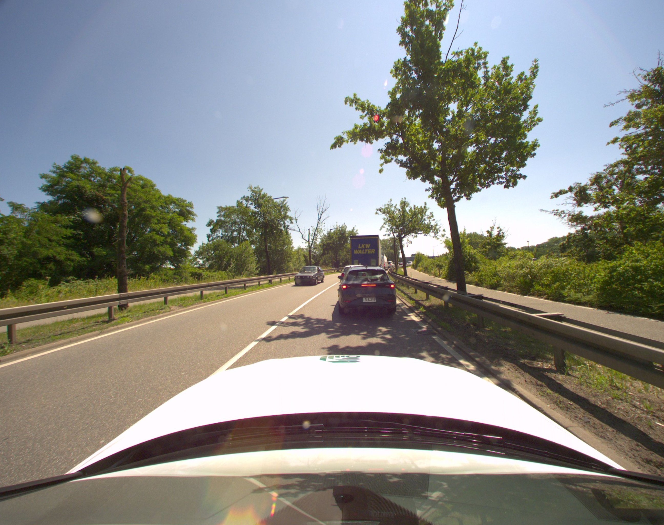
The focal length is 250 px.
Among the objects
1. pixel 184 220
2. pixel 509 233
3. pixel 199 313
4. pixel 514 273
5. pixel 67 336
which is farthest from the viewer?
pixel 184 220

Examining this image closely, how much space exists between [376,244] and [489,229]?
32.3 ft

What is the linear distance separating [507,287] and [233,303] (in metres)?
11.3

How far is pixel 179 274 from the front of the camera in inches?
960

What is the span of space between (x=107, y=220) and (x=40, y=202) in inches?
212

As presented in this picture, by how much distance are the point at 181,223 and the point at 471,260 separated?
2547 cm

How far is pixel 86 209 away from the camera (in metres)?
20.6

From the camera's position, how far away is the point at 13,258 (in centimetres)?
1451

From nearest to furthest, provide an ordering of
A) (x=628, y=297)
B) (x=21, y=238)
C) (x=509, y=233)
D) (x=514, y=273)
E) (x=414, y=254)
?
(x=628, y=297)
(x=514, y=273)
(x=21, y=238)
(x=509, y=233)
(x=414, y=254)

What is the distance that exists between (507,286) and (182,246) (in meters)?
27.7

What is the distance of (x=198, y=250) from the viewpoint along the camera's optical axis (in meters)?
33.0

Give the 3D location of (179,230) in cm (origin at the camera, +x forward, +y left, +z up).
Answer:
(2447, 1551, 293)

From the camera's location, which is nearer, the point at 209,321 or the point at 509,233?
the point at 209,321

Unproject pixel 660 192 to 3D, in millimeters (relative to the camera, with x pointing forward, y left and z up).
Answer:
(6132, -8003, 1665)

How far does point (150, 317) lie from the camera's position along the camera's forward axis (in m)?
7.23

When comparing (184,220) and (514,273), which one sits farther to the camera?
(184,220)

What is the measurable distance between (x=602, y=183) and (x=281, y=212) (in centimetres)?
1908

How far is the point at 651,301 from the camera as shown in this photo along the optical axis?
525 cm

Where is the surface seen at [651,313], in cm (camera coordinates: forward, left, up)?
(527, -668, -110)

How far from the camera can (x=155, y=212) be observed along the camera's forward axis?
24.6 m

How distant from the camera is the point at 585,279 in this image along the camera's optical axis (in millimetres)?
6729

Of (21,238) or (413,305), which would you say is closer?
(413,305)

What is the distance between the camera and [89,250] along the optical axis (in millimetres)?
19847
